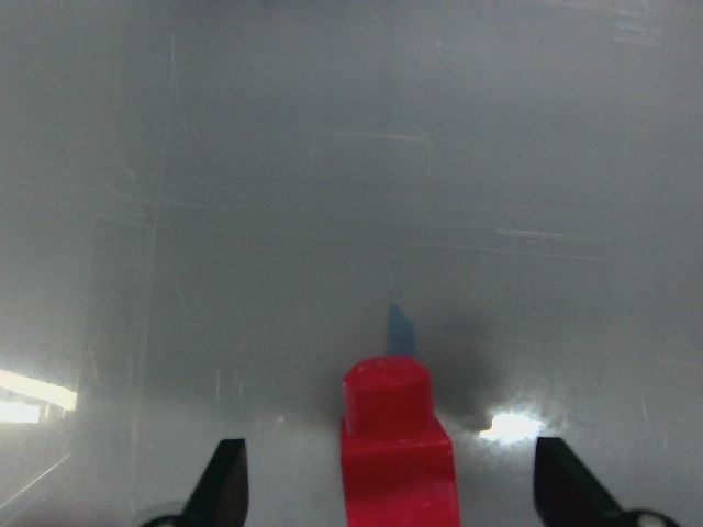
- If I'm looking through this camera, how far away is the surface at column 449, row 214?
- about 176 mm
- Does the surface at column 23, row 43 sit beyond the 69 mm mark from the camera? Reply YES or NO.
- YES
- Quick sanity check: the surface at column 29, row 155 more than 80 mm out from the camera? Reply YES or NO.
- YES
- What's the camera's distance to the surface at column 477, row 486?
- about 179 mm
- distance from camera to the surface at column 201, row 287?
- about 174 mm
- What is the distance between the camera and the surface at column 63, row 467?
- about 175 mm
